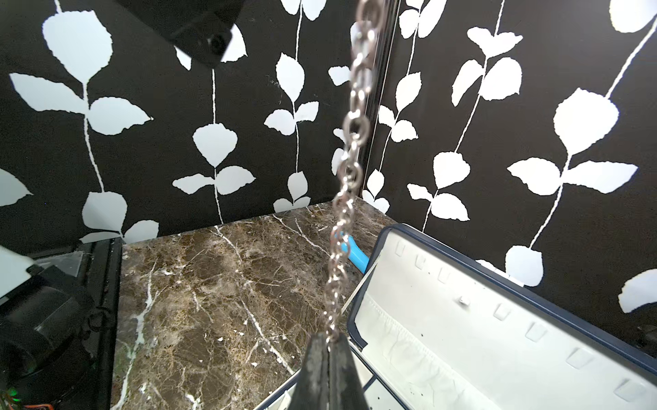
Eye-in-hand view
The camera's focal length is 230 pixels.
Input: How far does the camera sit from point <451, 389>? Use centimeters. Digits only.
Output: 24.9
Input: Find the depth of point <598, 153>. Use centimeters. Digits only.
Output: 40.4
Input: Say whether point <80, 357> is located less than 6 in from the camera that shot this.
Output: no
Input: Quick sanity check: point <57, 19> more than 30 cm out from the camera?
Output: yes
